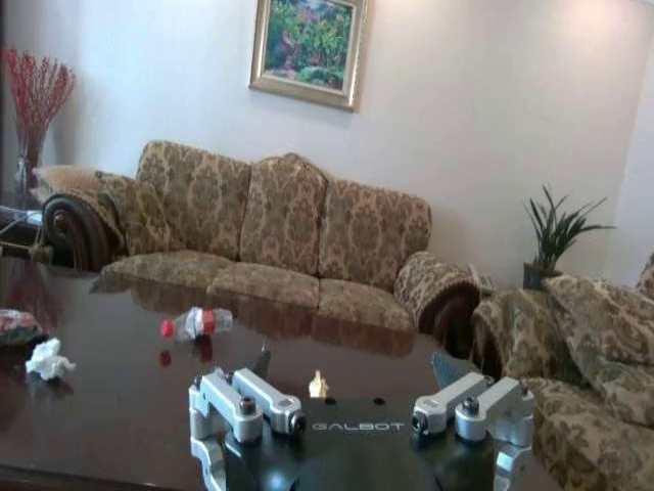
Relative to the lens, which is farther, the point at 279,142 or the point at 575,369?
the point at 279,142

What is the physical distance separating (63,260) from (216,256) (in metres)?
0.785

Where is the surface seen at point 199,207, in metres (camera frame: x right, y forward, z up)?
(-0.888, 2.250, 0.232)

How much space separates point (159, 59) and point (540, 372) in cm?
283.7

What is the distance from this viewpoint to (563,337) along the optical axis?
1.395 m

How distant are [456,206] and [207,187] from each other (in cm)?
187.7

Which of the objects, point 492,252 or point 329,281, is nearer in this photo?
point 329,281

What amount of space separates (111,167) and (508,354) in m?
2.785

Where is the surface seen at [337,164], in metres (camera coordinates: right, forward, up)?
(0.055, 2.603, 0.518)

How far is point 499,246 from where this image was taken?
267.2cm

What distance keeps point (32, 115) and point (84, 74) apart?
15.93 inches

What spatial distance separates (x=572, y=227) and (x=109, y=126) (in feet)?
11.238

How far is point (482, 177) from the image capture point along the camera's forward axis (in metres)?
2.632

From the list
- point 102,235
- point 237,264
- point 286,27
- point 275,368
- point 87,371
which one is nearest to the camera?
point 87,371

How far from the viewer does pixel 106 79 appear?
2.485m

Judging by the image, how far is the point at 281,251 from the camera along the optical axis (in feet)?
7.434

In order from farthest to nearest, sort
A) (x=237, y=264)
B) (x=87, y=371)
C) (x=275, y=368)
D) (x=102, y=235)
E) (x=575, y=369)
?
(x=237, y=264), (x=102, y=235), (x=575, y=369), (x=275, y=368), (x=87, y=371)

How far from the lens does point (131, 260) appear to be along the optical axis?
5.703ft

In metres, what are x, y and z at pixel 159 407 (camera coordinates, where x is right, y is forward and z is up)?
(-0.329, 0.638, -0.224)

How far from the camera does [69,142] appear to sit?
251.1cm

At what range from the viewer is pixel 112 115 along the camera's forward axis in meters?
2.508

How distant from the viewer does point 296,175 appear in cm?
235.0

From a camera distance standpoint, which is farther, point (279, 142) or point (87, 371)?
point (279, 142)
